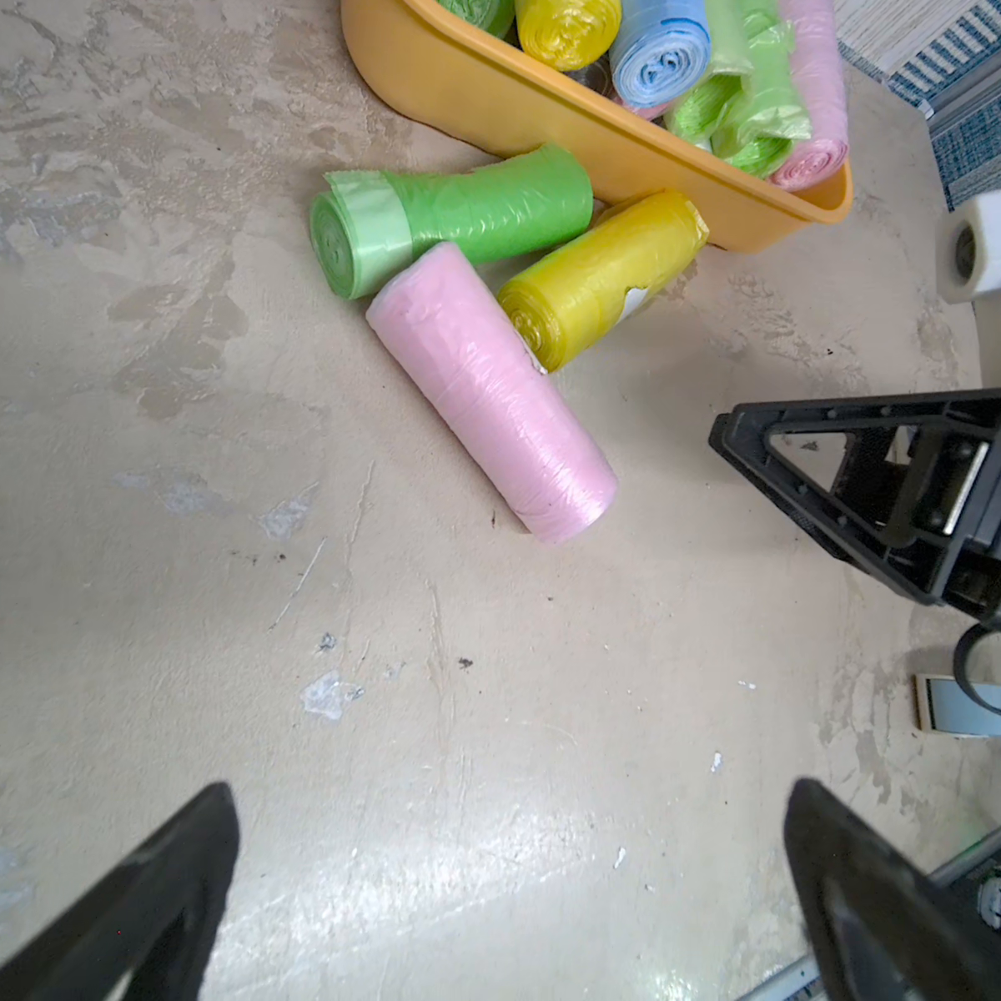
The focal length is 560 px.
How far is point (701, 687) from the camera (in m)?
0.322
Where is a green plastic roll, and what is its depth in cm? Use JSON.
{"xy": [516, 206], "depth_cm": 27.4}
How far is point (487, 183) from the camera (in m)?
0.268
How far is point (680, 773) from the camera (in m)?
0.303
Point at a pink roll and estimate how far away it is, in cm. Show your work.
Position in the image: (444, 328)
Edges: (403, 271), (587, 526)
Size in the image = sqrt((587 - 403)**2 + (526 - 271)**2) = 314 px
Physical size ~ 13.1 cm
Distance = focal length * physical size / size in the image = 560 * 13.1 / 314 = 23.4 cm
